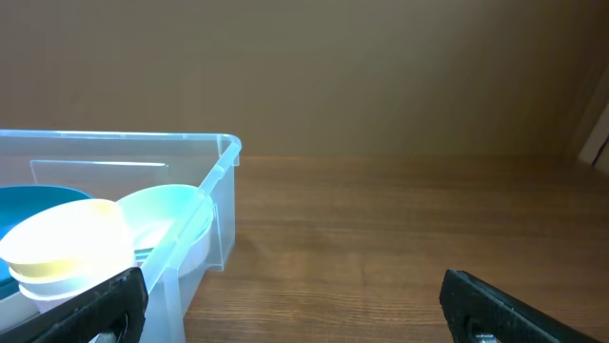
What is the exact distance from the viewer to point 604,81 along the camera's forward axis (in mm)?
563

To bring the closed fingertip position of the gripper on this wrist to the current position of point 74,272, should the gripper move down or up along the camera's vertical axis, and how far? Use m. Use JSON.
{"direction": "down", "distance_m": 0.034}

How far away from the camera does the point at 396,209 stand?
1.530 ft

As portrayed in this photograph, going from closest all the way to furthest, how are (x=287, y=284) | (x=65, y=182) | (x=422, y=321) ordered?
(x=422, y=321)
(x=287, y=284)
(x=65, y=182)

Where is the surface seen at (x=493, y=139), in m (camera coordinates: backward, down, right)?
(-0.619, -0.062, 0.387)

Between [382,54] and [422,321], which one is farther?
[382,54]

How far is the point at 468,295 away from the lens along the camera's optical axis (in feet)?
0.268

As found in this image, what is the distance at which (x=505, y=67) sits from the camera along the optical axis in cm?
55.4

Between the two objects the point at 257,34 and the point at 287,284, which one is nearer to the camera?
the point at 287,284

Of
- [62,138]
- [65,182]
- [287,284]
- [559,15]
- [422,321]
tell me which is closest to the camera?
[422,321]

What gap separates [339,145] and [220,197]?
14.24 inches

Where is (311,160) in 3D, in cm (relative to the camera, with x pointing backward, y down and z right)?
(-61.6, -2.0, 2.0)

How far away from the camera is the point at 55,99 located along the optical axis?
592mm

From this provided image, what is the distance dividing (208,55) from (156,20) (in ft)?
0.330

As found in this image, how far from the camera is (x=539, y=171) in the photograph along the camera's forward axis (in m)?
0.573

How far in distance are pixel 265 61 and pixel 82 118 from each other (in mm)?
388

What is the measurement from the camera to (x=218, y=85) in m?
0.575

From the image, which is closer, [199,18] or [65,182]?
[65,182]

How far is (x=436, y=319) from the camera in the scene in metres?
0.298

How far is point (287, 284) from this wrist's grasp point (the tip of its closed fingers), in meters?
0.259

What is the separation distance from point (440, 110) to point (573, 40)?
0.241m

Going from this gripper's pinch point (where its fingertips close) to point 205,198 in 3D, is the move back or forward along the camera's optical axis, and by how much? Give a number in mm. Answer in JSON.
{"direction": "forward", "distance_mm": 150}

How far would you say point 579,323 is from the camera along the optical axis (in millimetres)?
293

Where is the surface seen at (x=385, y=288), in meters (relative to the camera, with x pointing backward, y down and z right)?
(-0.332, 0.127, 0.091)

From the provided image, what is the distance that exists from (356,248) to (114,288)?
339mm

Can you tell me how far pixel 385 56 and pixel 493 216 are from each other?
0.316 meters

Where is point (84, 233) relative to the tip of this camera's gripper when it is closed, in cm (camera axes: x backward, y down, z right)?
(-13.4, 1.3, -16.3)
